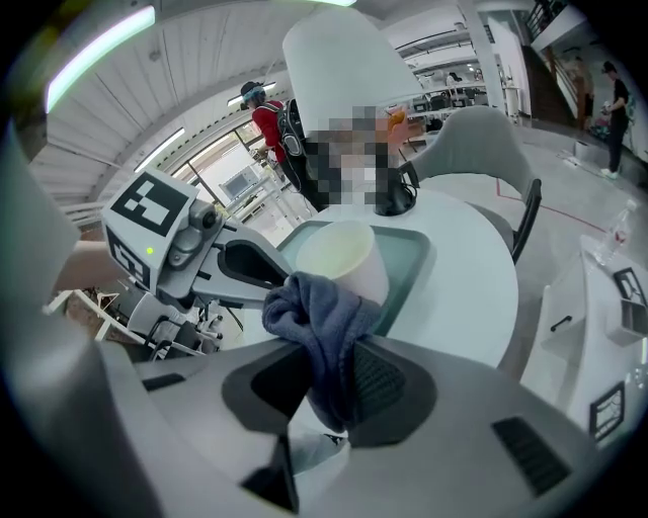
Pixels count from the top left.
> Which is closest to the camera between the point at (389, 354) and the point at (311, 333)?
point at (389, 354)
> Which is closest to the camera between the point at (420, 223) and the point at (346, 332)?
point at (346, 332)
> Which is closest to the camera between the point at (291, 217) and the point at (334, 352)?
point at (334, 352)
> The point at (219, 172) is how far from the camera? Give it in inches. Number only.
135
